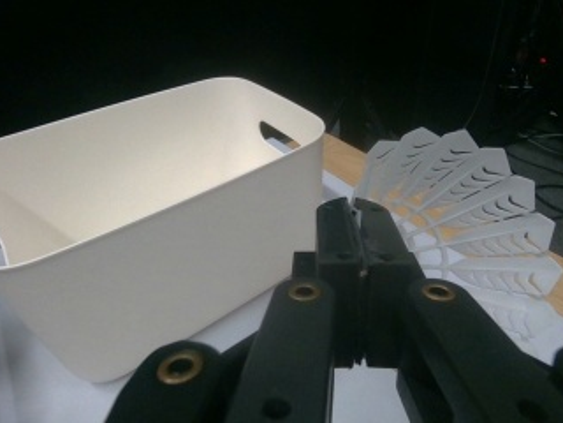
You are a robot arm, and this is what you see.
Please identify which of the spot at (224, 175) and the spot at (175, 29) is nearest the camera.
spot at (224, 175)
Give the depth of the spot at (43, 170) relative to the camera. In centimetres, please. Just the number.
36.1
Estimate depth: the spot at (180, 73). In centimetres, please. Just the number.
119.2
between the spot at (331, 254) and the spot at (549, 180) which is further from camera
spot at (549, 180)
How far away does the spot at (92, 207) sit from the point where this was shot? In centimetres, please. Just the number.
40.4
how far between the spot at (549, 180) and the spot at (224, 175)
In centimetres, please. Just the number.
151.8
